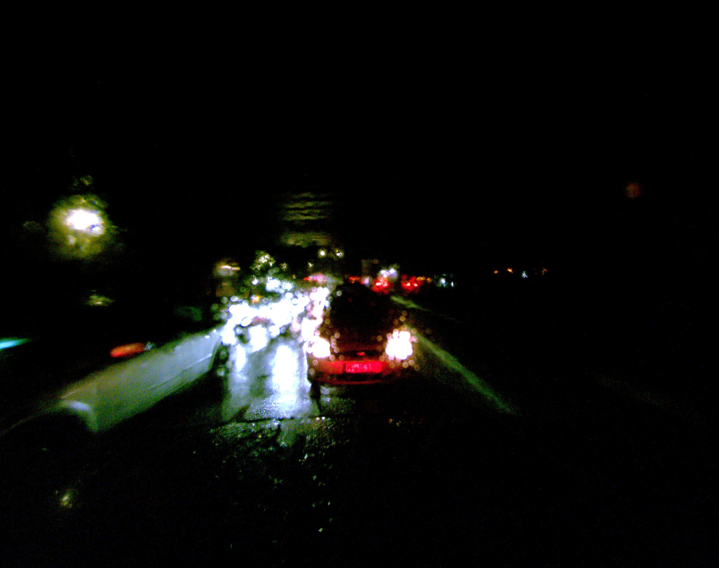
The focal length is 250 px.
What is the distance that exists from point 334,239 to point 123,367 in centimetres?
1756

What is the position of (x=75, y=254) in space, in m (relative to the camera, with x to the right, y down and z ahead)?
(-12.05, -1.36, 10.66)

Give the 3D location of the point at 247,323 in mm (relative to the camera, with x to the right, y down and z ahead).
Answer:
(-3613, 1156, 8023)

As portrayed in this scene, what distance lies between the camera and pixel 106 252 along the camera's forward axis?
1201cm

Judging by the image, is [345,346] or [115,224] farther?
[115,224]

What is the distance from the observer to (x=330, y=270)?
69.0 meters

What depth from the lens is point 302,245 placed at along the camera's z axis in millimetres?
22107

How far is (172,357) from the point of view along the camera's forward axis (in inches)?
126

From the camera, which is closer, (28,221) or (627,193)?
(627,193)

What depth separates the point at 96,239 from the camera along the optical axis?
11.6 metres

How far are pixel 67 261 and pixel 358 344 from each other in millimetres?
13813

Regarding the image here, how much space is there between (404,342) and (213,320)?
3343 mm

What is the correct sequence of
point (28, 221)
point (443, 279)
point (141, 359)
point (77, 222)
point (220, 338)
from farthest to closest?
point (443, 279) → point (77, 222) → point (28, 221) → point (220, 338) → point (141, 359)

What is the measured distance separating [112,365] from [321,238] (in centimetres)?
1660

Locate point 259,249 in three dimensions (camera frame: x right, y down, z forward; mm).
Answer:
(-9509, -3509, 23632)

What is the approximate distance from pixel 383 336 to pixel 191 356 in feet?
9.13

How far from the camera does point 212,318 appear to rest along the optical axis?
4.40 meters

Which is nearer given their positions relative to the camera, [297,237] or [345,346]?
[345,346]

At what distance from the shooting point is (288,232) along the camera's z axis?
1655 centimetres

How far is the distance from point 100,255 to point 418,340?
48.4 ft

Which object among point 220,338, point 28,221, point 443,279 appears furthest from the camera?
point 443,279

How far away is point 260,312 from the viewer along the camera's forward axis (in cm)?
818

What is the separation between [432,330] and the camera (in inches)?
311
